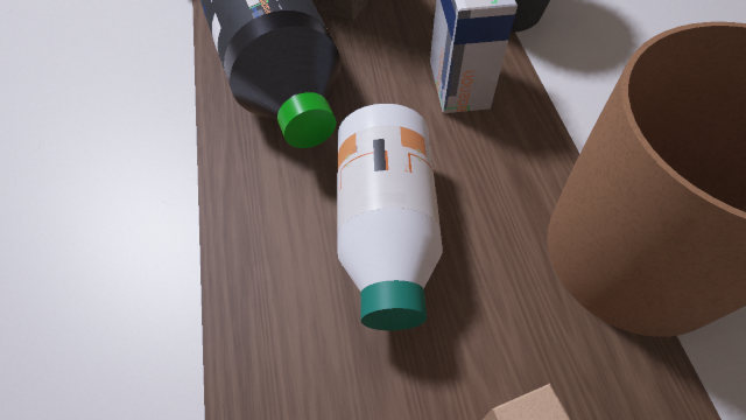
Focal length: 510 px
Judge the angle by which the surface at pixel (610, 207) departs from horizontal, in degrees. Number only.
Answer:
89
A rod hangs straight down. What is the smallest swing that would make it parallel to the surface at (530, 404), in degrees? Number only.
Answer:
90
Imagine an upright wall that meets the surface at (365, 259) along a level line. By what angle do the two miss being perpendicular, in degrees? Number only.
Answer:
47
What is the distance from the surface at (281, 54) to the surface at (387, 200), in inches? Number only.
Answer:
4.2
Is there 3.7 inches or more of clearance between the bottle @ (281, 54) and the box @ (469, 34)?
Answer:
No
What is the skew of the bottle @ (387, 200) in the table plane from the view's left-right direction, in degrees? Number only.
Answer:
88
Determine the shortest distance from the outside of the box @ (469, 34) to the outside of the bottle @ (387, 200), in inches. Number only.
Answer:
1.6
